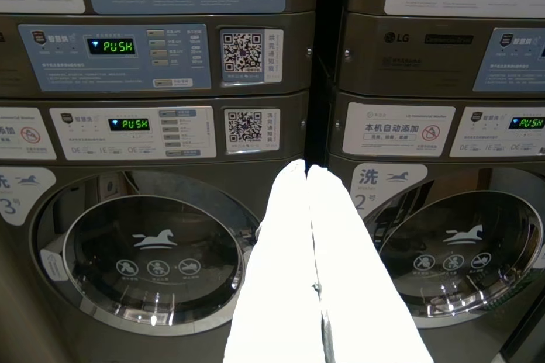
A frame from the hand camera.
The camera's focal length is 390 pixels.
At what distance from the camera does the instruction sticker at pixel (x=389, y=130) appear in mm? 714 millimeters
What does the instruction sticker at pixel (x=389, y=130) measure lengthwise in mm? 192 millimeters
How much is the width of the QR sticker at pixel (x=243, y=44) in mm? 62 millimeters
